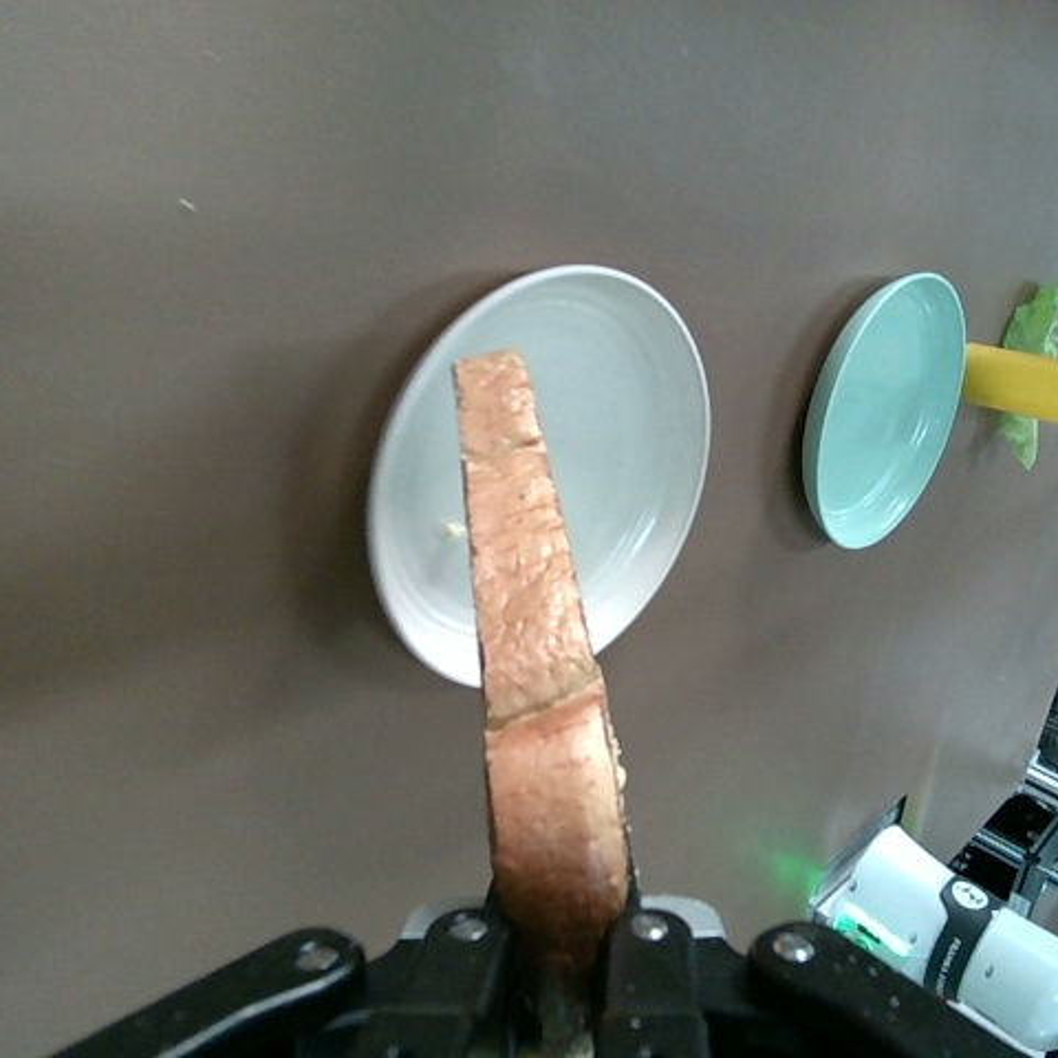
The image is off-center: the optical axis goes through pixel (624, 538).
**Question:** Hey, could you tell me where the bread slice sits relative to the gripper camera? Give me x, y, z in millimetres, with the axes defined as x forward, y left, z up.
**Answer:** (115, 9, -43)

